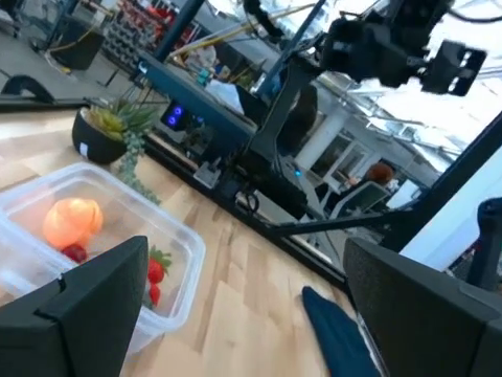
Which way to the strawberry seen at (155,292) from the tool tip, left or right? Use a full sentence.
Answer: Relative to the end effector, the strawberry seen at (155,292) falls on the left.
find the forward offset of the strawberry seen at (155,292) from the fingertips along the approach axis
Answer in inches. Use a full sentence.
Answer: Ignoring sideways offset, the strawberry seen at (155,292) is ahead of the fingertips along the gripper's axis by 7in.
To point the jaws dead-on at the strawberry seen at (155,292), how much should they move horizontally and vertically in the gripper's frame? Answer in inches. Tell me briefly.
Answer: Move 3in left and 6in down.
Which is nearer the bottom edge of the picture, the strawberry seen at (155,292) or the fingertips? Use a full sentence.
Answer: The strawberry seen at (155,292) is closer to the bottom edge than the fingertips.
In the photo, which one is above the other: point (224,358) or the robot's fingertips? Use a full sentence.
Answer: The robot's fingertips appear above point (224,358) in the photo.
